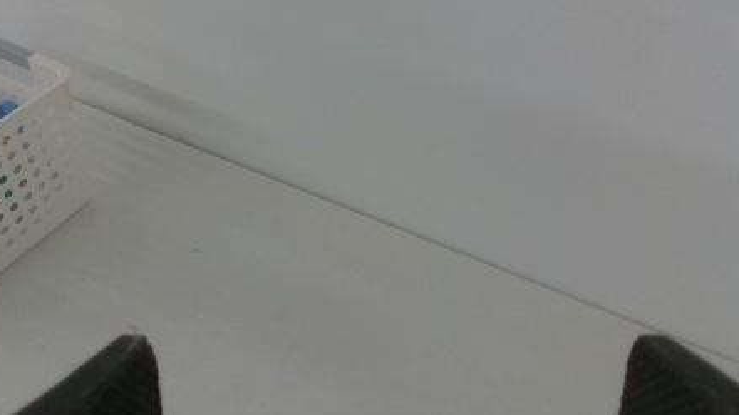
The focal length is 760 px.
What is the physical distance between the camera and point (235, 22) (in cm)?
64.1

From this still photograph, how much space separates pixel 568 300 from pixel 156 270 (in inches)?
14.05

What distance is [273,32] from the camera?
62.7cm

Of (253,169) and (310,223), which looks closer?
(310,223)

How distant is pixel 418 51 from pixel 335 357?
0.247 m

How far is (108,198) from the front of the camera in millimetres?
718

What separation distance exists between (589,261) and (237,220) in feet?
1.026

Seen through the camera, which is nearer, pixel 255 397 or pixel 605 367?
pixel 255 397

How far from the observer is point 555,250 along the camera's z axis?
0.636m

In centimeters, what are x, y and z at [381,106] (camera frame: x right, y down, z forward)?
(1.0, -8.4, 62.4)

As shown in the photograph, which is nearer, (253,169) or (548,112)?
(548,112)

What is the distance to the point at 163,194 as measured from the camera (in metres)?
0.722

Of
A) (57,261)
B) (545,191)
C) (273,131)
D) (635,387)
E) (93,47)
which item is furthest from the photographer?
(93,47)

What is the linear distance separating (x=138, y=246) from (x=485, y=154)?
1.037 feet

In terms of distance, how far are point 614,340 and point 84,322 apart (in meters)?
0.433

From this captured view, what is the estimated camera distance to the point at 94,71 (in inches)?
31.30

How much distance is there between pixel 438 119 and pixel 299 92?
134mm

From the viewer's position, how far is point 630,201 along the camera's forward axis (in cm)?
56.4

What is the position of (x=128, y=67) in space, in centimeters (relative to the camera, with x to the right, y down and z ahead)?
(-24.5, -14.2, 76.1)

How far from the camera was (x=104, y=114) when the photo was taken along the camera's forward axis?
0.811 meters

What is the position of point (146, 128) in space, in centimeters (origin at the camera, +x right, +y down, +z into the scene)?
(-24.1, -8.6, 81.3)

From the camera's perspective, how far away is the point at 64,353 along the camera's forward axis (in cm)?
59.4

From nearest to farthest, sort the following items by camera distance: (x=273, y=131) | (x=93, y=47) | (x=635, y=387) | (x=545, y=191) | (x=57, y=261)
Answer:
(x=635, y=387), (x=545, y=191), (x=57, y=261), (x=273, y=131), (x=93, y=47)
